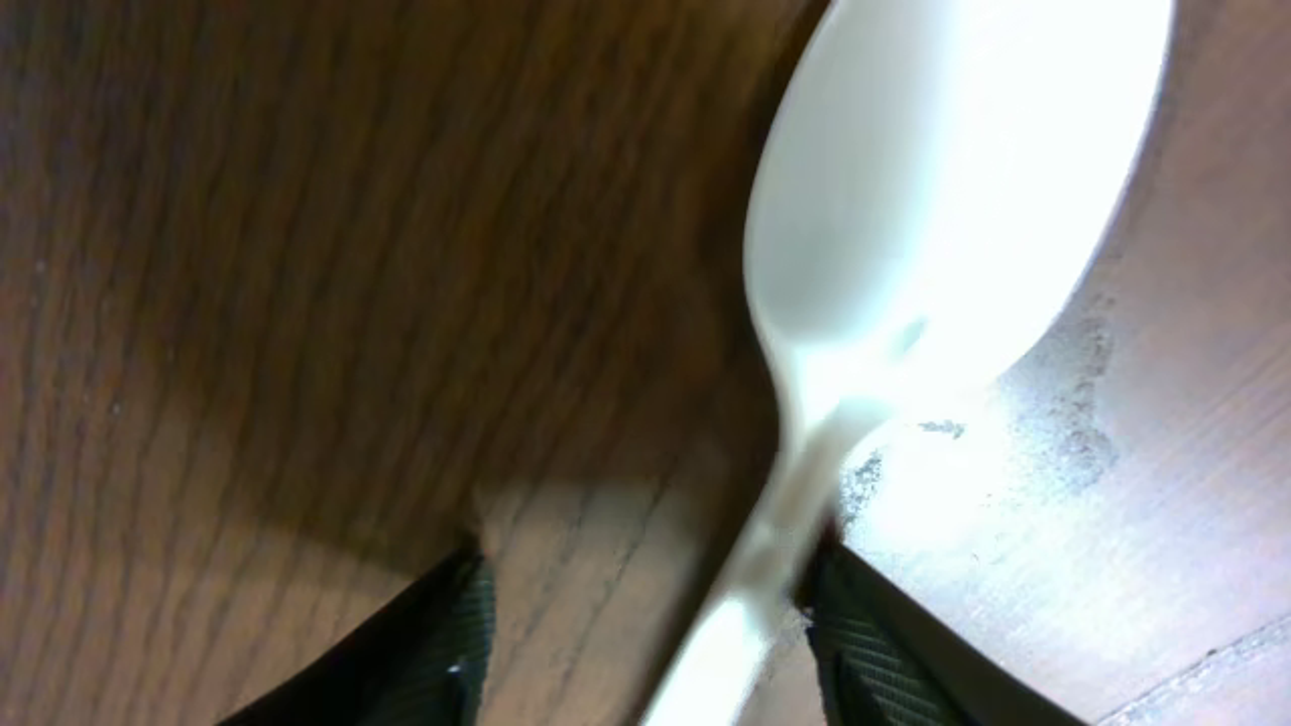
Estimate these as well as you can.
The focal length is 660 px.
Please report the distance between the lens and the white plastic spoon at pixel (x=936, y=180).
2.6 inches
